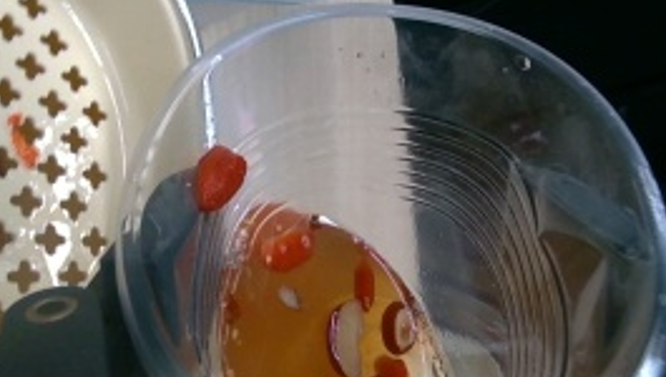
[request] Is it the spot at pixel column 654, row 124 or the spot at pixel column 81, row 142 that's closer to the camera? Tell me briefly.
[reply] The spot at pixel column 81, row 142 is closer.
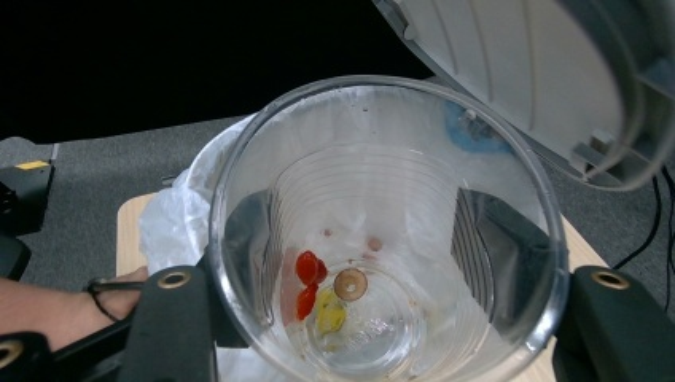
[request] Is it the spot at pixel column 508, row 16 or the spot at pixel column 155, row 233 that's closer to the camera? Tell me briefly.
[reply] The spot at pixel column 508, row 16 is closer.
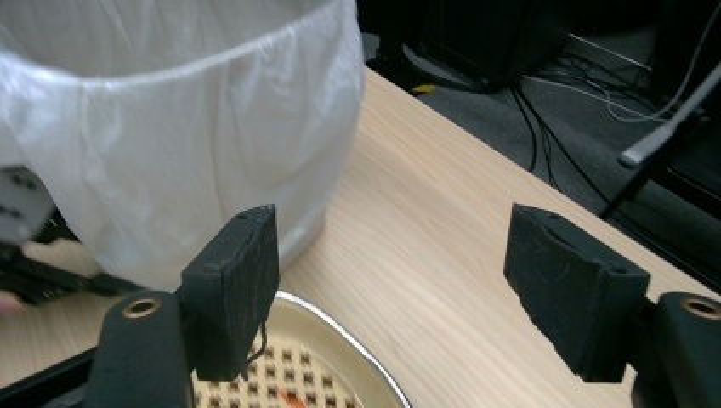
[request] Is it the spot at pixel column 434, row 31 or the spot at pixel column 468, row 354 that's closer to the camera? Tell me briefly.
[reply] The spot at pixel column 468, row 354 is closer.
